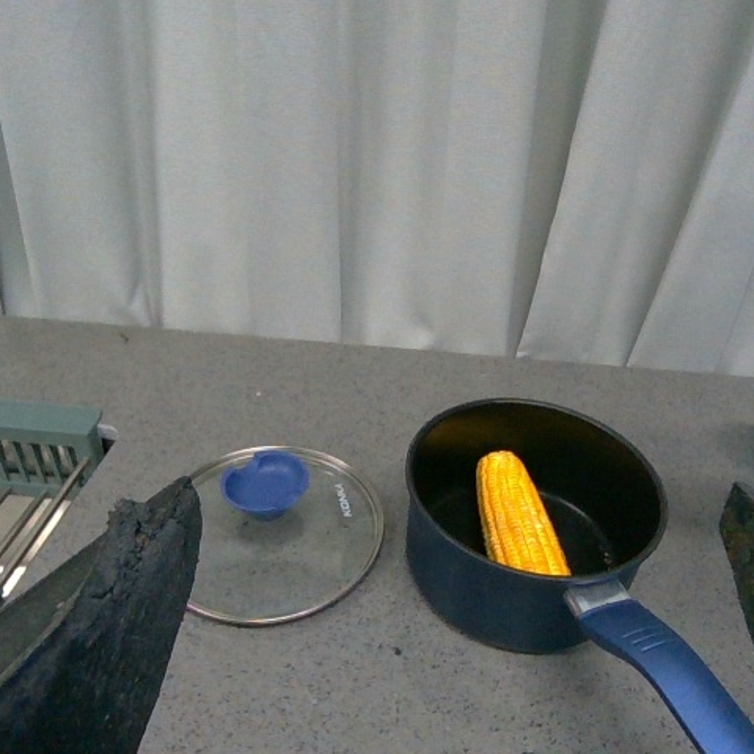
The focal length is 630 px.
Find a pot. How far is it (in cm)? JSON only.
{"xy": [494, 588], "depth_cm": 36.7}
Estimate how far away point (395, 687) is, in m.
0.378
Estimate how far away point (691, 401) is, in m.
0.668
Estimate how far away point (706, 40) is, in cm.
54.5
